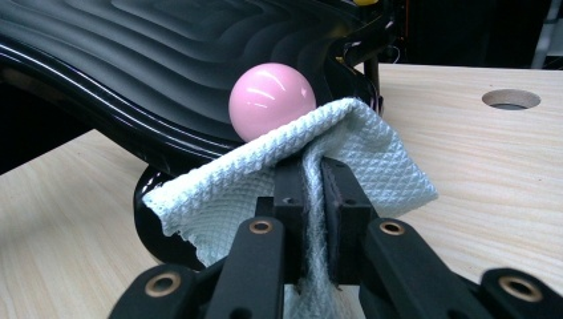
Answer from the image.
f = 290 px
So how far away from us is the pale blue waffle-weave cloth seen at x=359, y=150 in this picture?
4.4 inches
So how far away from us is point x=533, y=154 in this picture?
9.3 inches
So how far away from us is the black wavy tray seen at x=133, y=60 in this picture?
6.4 inches
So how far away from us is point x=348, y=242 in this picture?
2.9 inches
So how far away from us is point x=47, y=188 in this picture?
14.6 inches
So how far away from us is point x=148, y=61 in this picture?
6.5 inches
